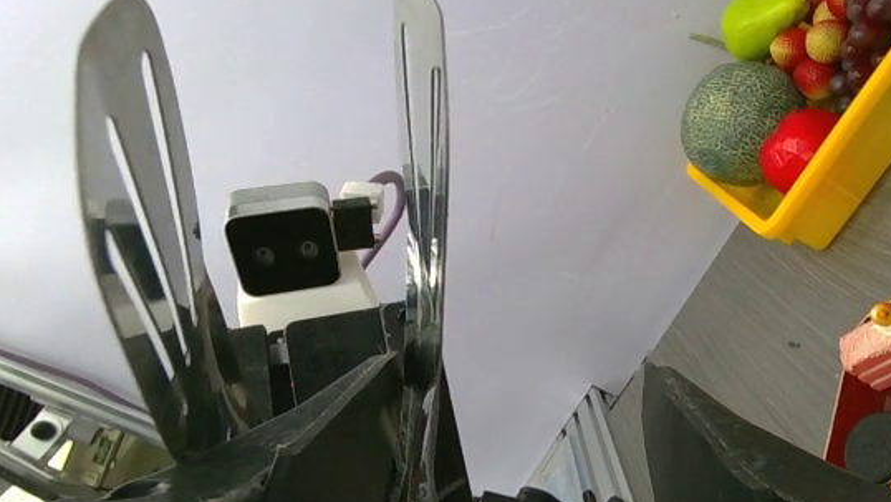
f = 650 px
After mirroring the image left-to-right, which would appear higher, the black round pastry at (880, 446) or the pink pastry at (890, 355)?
the pink pastry
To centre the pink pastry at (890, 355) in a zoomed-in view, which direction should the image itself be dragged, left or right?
left
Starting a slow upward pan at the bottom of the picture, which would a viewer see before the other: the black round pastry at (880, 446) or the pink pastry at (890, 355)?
the black round pastry
